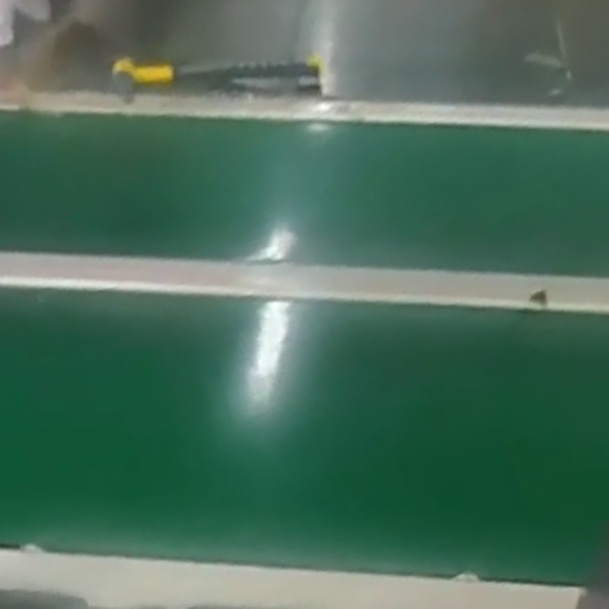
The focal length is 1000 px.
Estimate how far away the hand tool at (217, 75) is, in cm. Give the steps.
Edge pixels: (112, 75), (323, 75)
Physical size parallel to the image plane ≈ 24.5 cm
Apparent size = 323 − 112 = 211 px
Depth = focal length × physical size ÷ apparent size = 1000 × 24.5 ÷ 211 = 116.1 cm
